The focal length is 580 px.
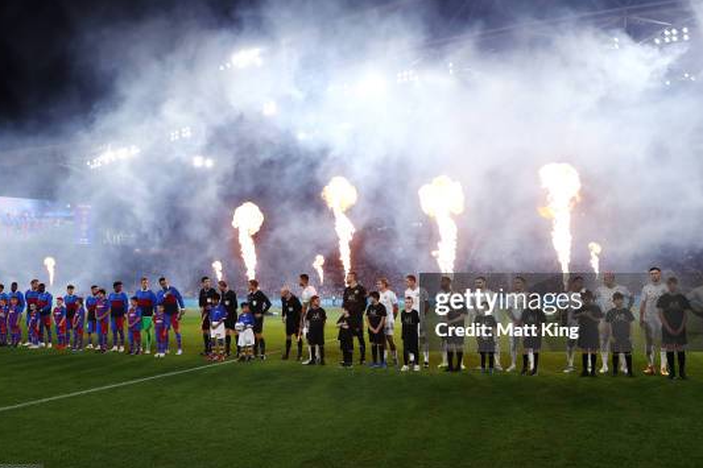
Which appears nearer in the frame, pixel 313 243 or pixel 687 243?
pixel 687 243

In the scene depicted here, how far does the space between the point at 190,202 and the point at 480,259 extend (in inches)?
1093

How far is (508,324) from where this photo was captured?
11925mm

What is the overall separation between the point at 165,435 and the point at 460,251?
4477cm

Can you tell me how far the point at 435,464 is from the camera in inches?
227

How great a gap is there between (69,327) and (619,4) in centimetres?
2243

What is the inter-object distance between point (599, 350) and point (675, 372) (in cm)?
155

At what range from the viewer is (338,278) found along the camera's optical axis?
51579mm

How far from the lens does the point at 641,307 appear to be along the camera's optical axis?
1146cm

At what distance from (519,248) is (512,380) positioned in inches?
1566

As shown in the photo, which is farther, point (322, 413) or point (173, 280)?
point (173, 280)

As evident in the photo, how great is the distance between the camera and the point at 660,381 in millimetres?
10332

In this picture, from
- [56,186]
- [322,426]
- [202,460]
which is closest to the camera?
[202,460]

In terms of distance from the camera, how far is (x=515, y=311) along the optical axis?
1154 cm

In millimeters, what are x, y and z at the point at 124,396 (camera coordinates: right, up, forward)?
(-3723, -2659, 9524)

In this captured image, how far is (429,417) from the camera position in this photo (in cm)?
774

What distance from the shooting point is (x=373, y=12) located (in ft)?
83.9

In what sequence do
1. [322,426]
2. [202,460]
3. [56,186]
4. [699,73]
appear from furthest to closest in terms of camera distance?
[56,186], [699,73], [322,426], [202,460]

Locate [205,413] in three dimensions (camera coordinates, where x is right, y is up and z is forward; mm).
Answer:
(-2063, -2525, 8190)

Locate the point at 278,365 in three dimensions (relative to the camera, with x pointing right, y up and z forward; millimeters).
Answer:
(-1592, -2887, 12734)

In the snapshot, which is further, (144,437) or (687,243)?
(687,243)

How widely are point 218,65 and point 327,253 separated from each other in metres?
26.5

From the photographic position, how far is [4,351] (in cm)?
1607
